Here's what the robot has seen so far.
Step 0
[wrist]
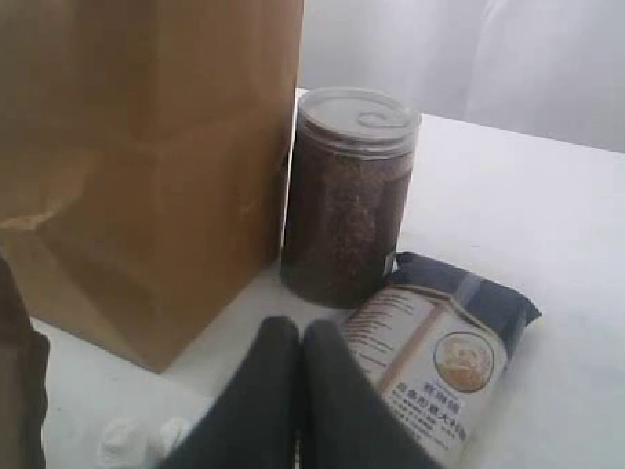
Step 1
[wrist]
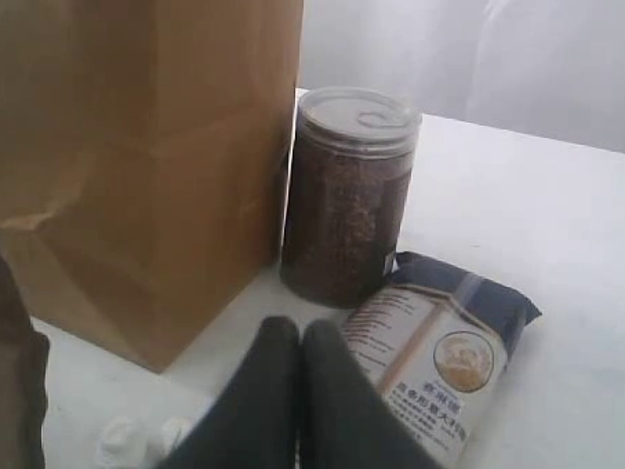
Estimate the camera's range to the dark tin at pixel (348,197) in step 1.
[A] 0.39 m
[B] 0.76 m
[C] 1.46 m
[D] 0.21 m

A

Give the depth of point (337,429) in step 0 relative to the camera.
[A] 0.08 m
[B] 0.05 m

A

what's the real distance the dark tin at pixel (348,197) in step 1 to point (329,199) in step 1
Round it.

0.01 m

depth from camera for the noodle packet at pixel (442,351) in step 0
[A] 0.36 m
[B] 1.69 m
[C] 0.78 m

A

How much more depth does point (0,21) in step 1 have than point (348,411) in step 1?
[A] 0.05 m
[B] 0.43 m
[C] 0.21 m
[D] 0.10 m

C

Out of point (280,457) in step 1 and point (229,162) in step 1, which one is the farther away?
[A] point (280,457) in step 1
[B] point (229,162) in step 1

B

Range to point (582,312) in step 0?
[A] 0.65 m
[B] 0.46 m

B

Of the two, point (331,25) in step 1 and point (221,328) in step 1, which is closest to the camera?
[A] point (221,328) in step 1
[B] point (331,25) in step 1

A

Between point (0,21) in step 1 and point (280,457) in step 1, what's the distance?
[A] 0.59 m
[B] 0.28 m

B

